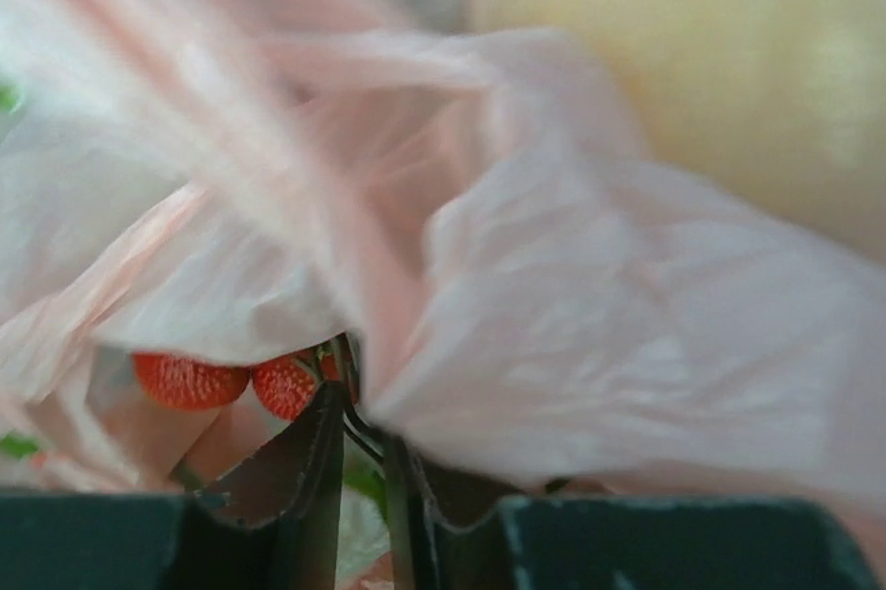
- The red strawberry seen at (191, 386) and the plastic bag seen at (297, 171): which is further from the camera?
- The red strawberry.
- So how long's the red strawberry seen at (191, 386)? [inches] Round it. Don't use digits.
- One inch.
